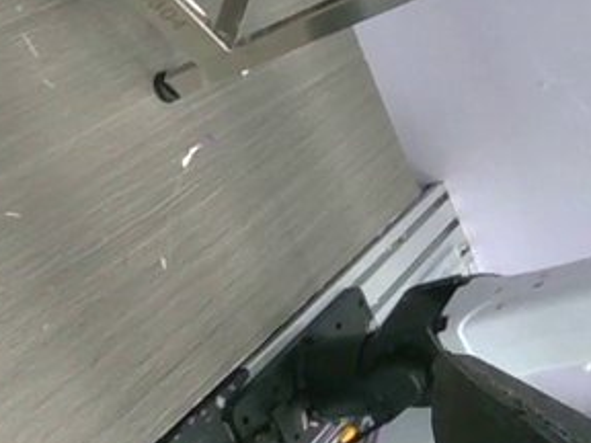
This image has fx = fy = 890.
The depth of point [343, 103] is 33 in.
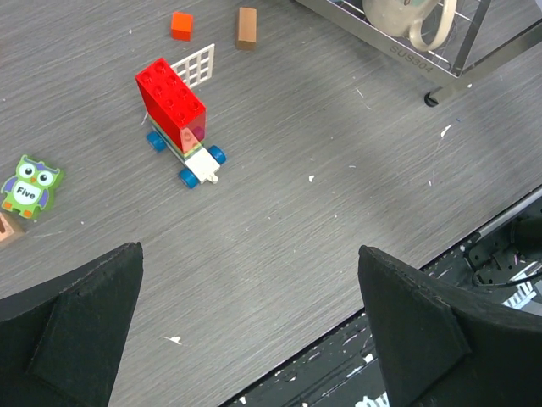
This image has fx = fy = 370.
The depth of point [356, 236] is 21 in.
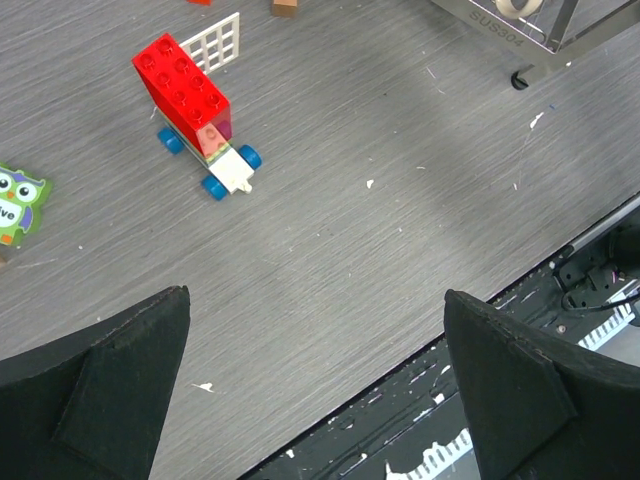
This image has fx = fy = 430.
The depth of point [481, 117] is 20 in.
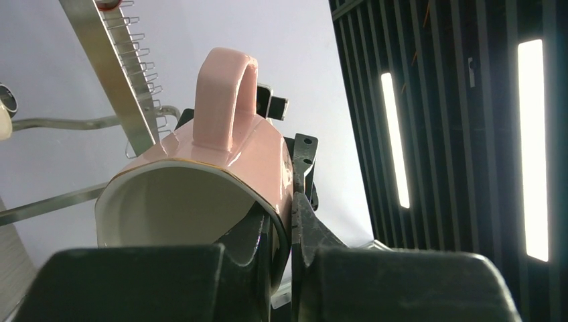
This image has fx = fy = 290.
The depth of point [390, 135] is 99 in.
